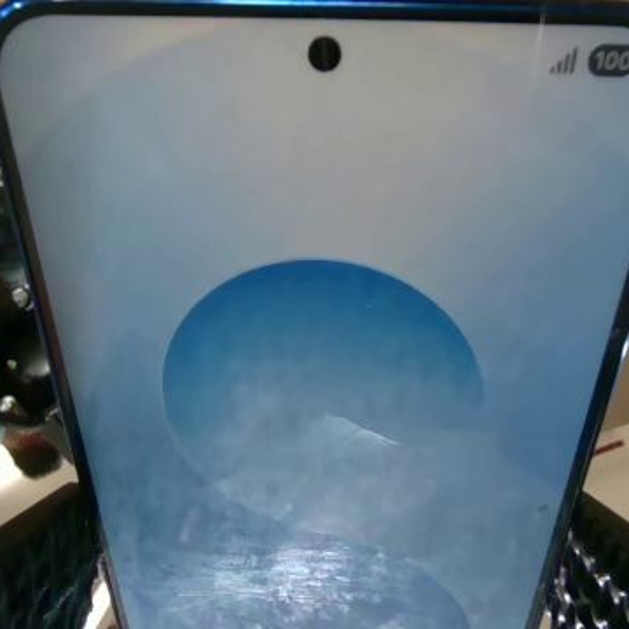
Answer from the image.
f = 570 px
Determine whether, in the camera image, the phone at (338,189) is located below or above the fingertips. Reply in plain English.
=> The phone at (338,189) appears above the fingertips in the camera image.
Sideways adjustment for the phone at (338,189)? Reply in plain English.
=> Maybe 0.2 cm to the right.
